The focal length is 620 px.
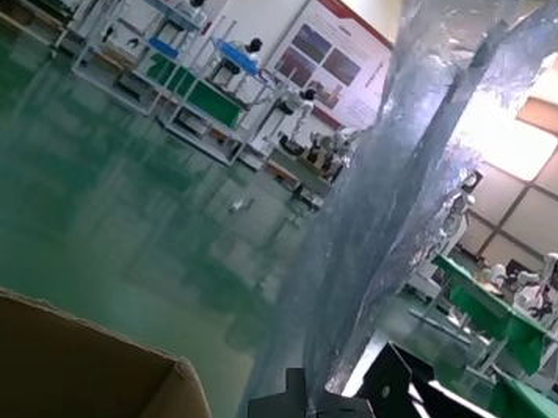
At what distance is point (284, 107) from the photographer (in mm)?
7249

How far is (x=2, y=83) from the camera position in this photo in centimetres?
407.0

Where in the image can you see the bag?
(414, 135)

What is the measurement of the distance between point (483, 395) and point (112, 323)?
3.577 m

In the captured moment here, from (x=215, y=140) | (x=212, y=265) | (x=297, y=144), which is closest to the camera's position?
(x=212, y=265)

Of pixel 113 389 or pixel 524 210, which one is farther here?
pixel 524 210

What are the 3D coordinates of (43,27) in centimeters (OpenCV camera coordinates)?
(-243.9, -187.9, 624.2)

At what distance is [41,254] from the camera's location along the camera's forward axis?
2.402m

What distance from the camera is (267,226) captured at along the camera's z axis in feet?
17.560

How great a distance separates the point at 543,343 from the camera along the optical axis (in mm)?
5251

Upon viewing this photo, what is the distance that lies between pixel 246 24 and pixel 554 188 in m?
4.404

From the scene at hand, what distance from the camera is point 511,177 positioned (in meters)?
8.092

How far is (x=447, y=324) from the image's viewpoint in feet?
21.239

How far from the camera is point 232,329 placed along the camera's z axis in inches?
115.93

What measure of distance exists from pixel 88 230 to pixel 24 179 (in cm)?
42.0

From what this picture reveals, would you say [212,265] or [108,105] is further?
[108,105]

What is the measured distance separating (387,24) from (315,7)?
106.9 centimetres

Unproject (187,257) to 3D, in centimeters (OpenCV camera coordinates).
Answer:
(-50.5, 26.4, 343.7)
